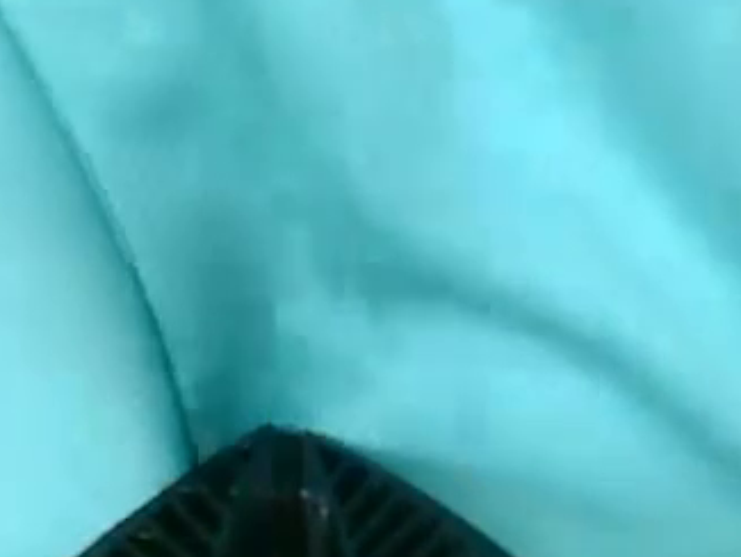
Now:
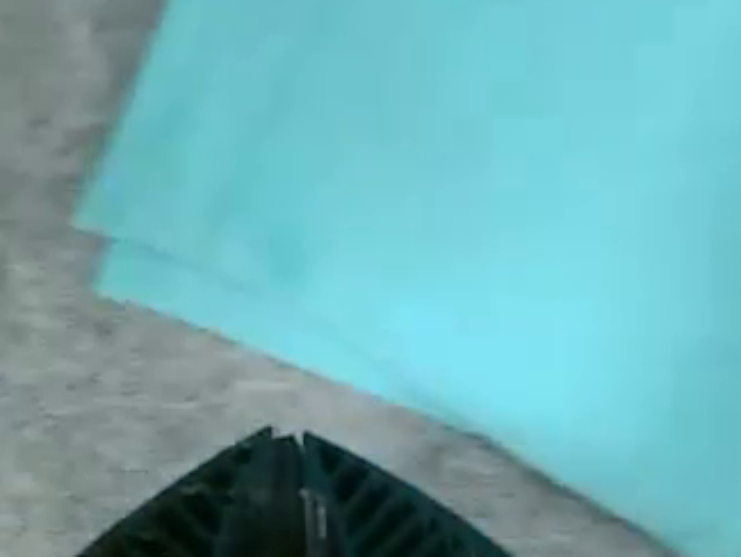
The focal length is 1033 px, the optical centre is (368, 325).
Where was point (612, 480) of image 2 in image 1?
out of view
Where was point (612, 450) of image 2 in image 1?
out of view
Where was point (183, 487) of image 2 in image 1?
on the gripper
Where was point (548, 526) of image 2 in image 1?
out of view
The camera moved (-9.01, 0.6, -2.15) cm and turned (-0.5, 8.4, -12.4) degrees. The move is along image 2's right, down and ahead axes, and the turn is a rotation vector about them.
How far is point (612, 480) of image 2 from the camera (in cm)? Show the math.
Match in image 1: out of view, so can't triangulate
Depth ≈ 15.9 cm
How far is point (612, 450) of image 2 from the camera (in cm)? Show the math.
Match in image 1: out of view, so can't triangulate
Depth ≈ 15.7 cm
